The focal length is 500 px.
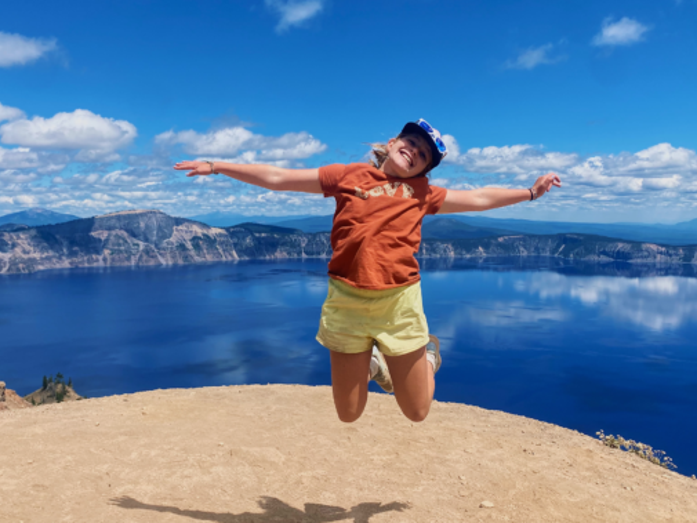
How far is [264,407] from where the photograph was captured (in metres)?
13.2

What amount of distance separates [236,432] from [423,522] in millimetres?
5178

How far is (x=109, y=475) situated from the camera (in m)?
8.04

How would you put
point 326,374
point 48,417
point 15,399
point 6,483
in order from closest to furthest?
point 6,483 → point 48,417 → point 15,399 → point 326,374

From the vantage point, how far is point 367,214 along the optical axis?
16.7 ft

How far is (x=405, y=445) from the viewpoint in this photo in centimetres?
1071

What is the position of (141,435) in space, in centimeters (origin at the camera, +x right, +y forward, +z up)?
(-431, 1025, -362)

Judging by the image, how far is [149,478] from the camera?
8.10 m

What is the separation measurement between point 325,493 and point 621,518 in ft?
14.9

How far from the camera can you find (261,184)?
5.47 meters

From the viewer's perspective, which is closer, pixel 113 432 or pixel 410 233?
pixel 410 233

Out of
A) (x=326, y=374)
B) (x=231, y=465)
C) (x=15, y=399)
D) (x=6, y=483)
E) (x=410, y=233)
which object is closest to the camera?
(x=410, y=233)

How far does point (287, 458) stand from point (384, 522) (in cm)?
289

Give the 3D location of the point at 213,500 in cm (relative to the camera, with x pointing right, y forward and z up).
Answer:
(-204, 749, -360)

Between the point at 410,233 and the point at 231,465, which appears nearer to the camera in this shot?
the point at 410,233

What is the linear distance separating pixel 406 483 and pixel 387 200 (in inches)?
224

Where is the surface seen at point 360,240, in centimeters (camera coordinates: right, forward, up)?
(12, 498, 21)

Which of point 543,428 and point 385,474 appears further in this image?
point 543,428

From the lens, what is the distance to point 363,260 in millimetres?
4956

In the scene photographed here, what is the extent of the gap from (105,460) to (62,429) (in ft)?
8.24

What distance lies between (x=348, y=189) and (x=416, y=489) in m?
5.67

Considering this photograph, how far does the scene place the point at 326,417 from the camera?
12.3 meters

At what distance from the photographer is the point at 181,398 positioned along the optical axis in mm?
13635
